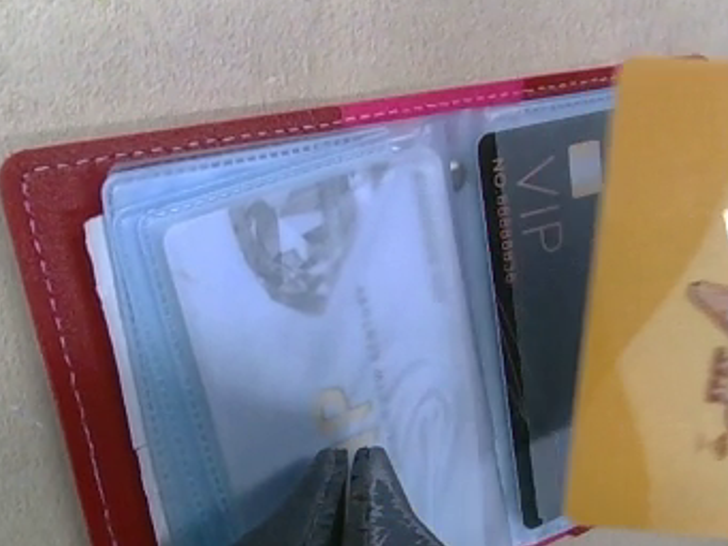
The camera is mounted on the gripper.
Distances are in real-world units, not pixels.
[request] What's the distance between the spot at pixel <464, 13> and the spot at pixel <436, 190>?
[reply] around 3.7 cm
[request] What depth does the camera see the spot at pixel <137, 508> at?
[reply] around 13.9 cm
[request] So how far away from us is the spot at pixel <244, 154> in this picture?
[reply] around 14.0 cm
